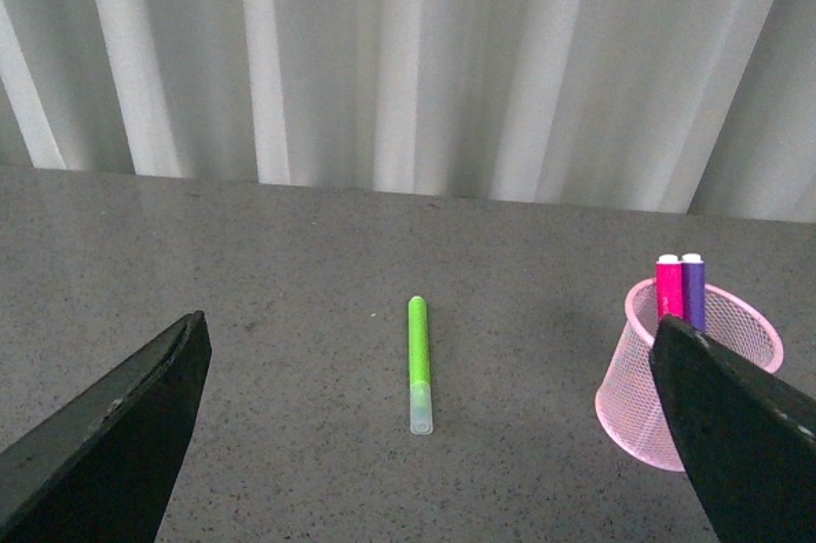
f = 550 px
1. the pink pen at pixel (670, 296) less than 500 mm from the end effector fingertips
Yes
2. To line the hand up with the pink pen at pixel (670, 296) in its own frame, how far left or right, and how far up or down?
Right 175 mm, down 141 mm
